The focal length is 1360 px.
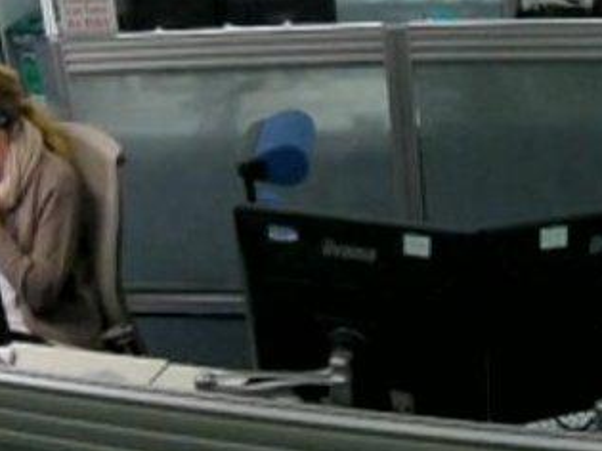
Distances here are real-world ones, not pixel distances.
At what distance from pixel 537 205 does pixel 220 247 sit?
116cm

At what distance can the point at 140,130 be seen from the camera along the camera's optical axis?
499cm

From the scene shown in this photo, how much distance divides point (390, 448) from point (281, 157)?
1.83 m

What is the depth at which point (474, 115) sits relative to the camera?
186 inches

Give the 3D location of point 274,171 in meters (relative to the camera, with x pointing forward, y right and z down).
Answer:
(3.73, -0.08, -0.15)

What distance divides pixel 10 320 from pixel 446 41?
1.87m

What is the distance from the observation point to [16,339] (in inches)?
133

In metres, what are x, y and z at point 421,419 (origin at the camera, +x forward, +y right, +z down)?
(2.00, 0.17, 0.28)

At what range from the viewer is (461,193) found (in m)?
4.89

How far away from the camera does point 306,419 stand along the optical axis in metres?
2.03

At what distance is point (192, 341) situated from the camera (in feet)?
16.4

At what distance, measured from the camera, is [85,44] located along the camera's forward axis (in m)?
4.88

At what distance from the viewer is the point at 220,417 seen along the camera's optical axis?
6.80ft

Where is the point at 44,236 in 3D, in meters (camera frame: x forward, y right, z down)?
(3.47, -0.66, 0.03)

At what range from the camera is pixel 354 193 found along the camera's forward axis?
4.98 metres
